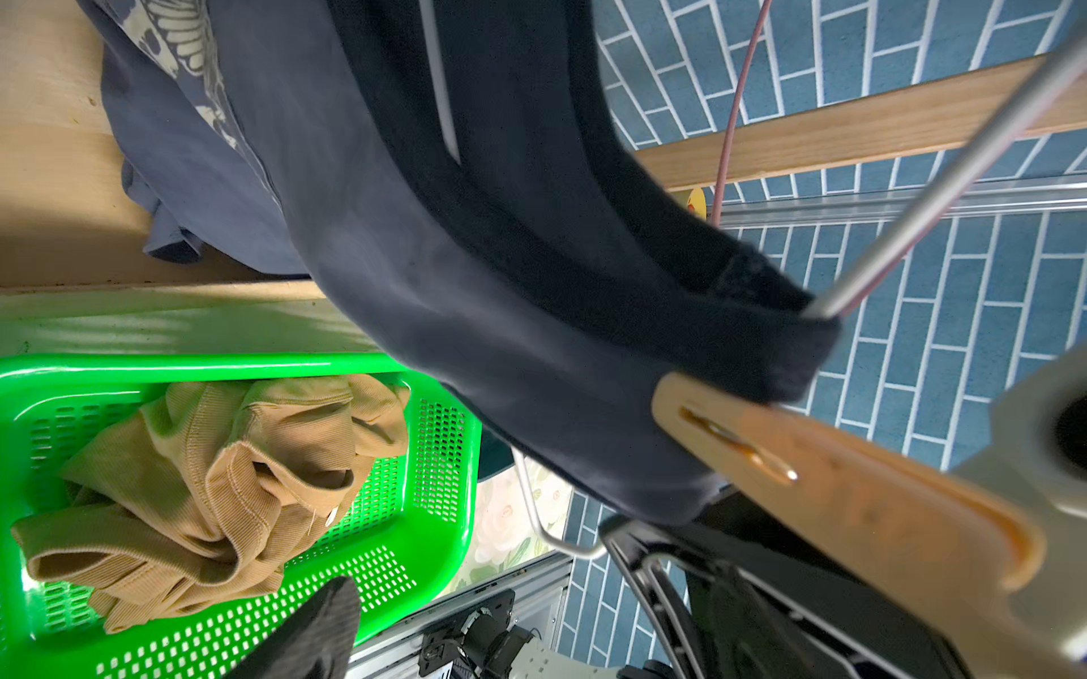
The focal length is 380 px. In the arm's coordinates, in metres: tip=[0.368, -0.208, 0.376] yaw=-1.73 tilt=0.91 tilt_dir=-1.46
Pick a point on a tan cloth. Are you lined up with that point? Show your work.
Tan cloth: pixel (213, 484)
Going straight down, the gripper lands at: (222, 375)
Error right in the picture ≈ -0.019 m
Error up in the picture ≈ -0.065 m
Picture right, in the arm's axes = (cos(yaw), sin(yaw)) = (cos(-1.73), sin(-1.73)) = (-0.159, -0.987)
Picture up, in the arm's axes = (-sin(yaw), cos(yaw)) = (0.987, -0.159)
Move = error right × picture right + error up × picture up = -0.019 × (-0.159, -0.987) + (-0.065) × (0.987, -0.159) = (-0.061, 0.029) m
Goal = tip + move = (0.368, -0.208) + (-0.061, 0.029) = (0.307, -0.179) m
Distance to move = √((-0.061)² + 0.029²) = 0.068 m
Lined up (within 0.02 m)? 0.068 ≥ 0.02, so no
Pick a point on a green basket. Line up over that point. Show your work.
Green basket: pixel (398, 543)
Going straight down, the gripper lands at: (222, 375)
Error right in the picture ≈ 0.148 m
Error up in the picture ≈ -0.248 m
Picture right, in the arm's axes = (cos(yaw), sin(yaw)) = (cos(-1.73), sin(-1.73)) = (-0.159, -0.987)
Picture up, in the arm's axes = (-sin(yaw), cos(yaw)) = (0.987, -0.159)
Move = error right × picture right + error up × picture up = 0.148 × (-0.159, -0.987) + (-0.248) × (0.987, -0.159) = (-0.268, -0.107) m
Goal = tip + move = (0.368, -0.208) + (-0.268, -0.107) = (0.100, -0.315) m
Distance to move = √((-0.268)² + (-0.107)²) = 0.289 m
Lined up to begin with (within 0.02 m)? 0.289 ≥ 0.02, so no
